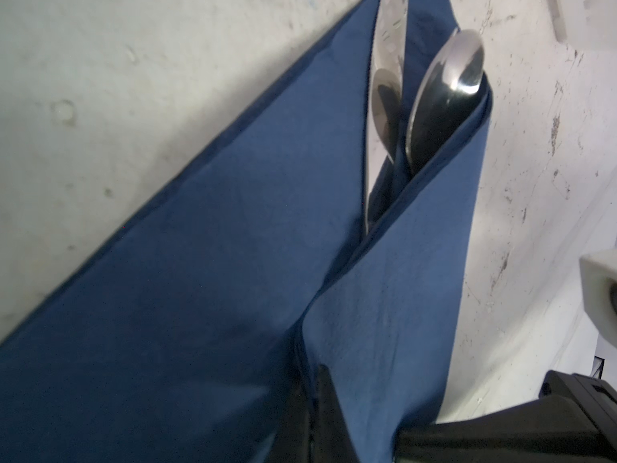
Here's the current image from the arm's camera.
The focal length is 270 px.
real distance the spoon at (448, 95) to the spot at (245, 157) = 84 mm.
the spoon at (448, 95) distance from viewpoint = 104 mm.
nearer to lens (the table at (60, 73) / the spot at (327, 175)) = The table at (60, 73).
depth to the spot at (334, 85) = 83 mm.
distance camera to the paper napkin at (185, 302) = 70 mm.
